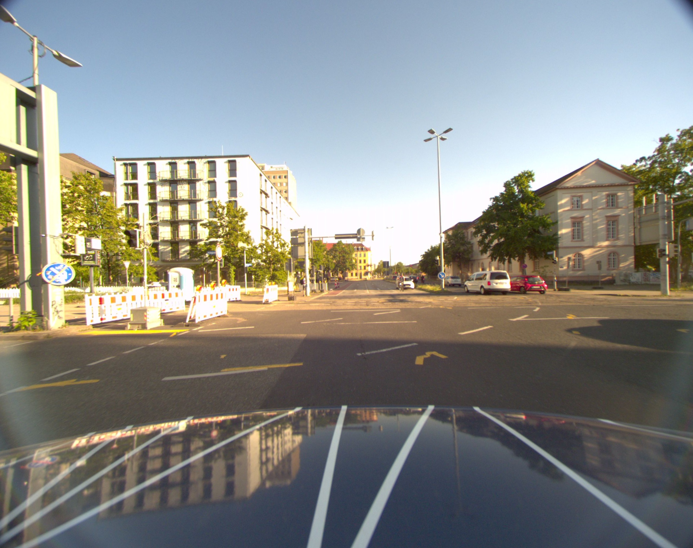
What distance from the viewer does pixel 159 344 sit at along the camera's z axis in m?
6.57

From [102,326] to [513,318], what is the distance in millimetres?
14831

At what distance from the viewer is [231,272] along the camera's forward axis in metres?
31.2

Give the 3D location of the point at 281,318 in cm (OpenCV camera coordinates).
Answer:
(-260, 180, 1018)

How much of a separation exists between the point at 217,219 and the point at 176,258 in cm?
944

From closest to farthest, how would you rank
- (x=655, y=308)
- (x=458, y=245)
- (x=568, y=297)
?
(x=655, y=308) < (x=568, y=297) < (x=458, y=245)

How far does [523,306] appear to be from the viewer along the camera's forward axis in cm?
1222

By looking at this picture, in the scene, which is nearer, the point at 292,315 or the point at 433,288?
the point at 292,315

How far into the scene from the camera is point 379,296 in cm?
1979

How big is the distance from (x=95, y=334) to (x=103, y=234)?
22.9 meters

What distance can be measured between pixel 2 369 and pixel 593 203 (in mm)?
49133

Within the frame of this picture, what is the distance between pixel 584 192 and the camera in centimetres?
3366

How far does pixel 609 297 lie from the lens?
621 inches

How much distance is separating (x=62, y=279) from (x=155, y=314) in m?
2.56

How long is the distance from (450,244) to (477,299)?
48.0 metres

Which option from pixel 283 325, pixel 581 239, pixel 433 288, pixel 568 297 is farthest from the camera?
pixel 581 239

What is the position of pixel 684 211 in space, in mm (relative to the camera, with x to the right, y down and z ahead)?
(38459, -7062, 29766)

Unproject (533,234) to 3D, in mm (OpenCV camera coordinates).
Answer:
(24312, -5086, 33781)

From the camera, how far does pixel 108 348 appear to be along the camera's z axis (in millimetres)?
6206

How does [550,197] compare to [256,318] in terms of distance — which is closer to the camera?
[256,318]

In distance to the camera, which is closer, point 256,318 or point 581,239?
point 256,318

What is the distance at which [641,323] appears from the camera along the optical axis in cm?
754

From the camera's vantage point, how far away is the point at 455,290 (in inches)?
978
